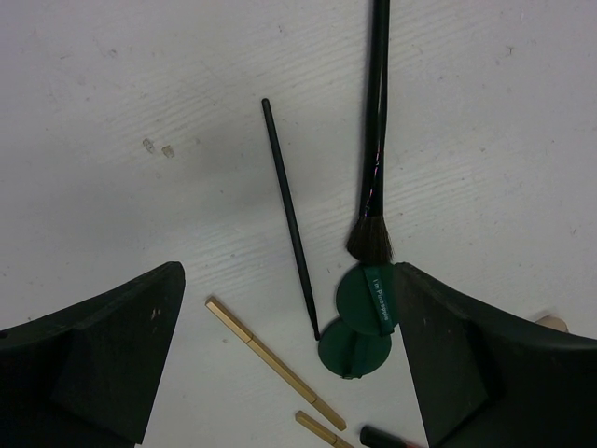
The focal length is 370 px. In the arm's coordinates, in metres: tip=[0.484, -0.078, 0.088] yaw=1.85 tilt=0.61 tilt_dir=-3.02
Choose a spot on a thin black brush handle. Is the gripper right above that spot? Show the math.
Thin black brush handle: at (286, 200)
Going straight down, the gripper lands at: (277, 218)
Offset right in the picture ~ 0.006 m
Offset up in the picture ~ 0.012 m
Picture right, in the arm's axes = (cos(yaw), sin(yaw)) = (cos(1.85), sin(1.85)) = (-0.276, 0.961)
Picture up, in the arm's axes = (-sin(yaw), cos(yaw)) = (-0.961, -0.276)
Move = offset right * picture right + offset up * picture up = 0.006 * (-0.276, 0.961) + 0.012 * (-0.961, -0.276) = (-0.013, 0.002) m
Target = tip + move = (0.484, -0.078) + (-0.013, 0.002) = (0.471, -0.076) m
Length of the move = sqrt((-0.013)**2 + 0.002**2) = 0.013 m
Lined up (within 0.02 m)? 0.013 < 0.02, so yes
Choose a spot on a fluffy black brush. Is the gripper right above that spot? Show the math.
Fluffy black brush: at (369, 246)
Going straight down, the gripper lands at: (277, 218)
Offset right in the picture ~ 0.057 m
Offset up in the picture ~ -0.018 m
Picture right, in the arm's axes = (cos(yaw), sin(yaw)) = (cos(1.85), sin(1.85)) = (-0.276, 0.961)
Picture up, in the arm's axes = (-sin(yaw), cos(yaw)) = (-0.961, -0.276)
Move = offset right * picture right + offset up * picture up = 0.057 * (-0.276, 0.961) + (-0.018) * (-0.961, -0.276) = (0.002, 0.060) m
Target = tip + move = (0.484, -0.078) + (0.002, 0.060) = (0.486, -0.018) m
Length of the move = sqrt(0.002**2 + 0.060**2) = 0.060 m
Lined up (within 0.02 m)? 0.060 >= 0.02, so no
